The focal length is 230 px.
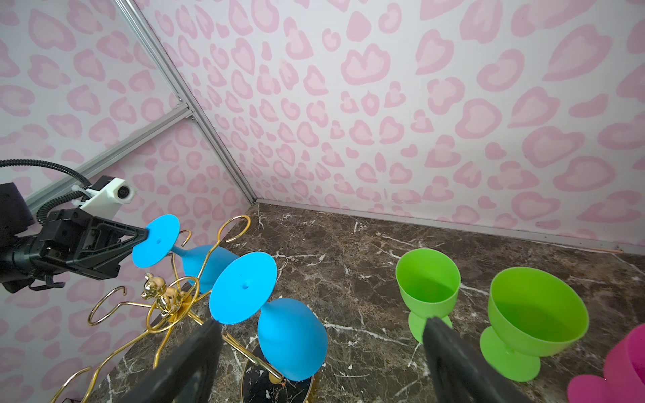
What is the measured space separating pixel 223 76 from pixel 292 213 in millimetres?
441

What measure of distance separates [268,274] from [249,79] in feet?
1.773

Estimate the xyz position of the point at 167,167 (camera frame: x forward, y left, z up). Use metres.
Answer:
(0.726, 0.495, 0.108)

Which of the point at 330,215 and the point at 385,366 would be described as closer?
the point at 385,366

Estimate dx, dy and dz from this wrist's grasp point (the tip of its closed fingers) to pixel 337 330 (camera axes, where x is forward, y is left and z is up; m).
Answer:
(0.379, -0.036, -0.200)

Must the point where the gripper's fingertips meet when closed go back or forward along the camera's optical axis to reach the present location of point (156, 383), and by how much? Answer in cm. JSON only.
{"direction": "back", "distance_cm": 3.3}

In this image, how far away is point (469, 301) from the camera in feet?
1.403

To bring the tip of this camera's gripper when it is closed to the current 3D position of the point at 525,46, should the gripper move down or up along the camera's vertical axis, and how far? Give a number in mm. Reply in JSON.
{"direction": "up", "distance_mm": 262}

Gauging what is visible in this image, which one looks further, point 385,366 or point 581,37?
point 385,366

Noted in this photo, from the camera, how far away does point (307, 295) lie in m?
0.554

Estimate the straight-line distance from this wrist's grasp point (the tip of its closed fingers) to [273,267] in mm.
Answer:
150

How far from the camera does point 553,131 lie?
0.370 m

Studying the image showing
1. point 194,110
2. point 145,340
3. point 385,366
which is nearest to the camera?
point 385,366

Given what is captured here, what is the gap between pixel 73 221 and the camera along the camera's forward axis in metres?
0.300

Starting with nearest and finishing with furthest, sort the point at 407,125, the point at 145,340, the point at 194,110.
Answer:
the point at 407,125
the point at 145,340
the point at 194,110

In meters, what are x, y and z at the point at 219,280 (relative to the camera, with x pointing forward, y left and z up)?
(0.248, 0.111, -0.081)

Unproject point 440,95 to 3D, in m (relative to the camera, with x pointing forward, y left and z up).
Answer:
(0.414, -0.220, 0.185)

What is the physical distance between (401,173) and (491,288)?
1.068 ft

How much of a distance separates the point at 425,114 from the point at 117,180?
1.838 ft

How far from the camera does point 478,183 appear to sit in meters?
0.485

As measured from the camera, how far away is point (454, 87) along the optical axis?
1.302 feet

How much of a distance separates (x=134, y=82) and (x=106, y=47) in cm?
8.4

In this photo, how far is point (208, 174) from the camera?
0.839 meters

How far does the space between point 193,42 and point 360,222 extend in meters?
0.648

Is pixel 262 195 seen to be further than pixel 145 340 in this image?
Yes

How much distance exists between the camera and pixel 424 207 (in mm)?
593

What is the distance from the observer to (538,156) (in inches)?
15.81
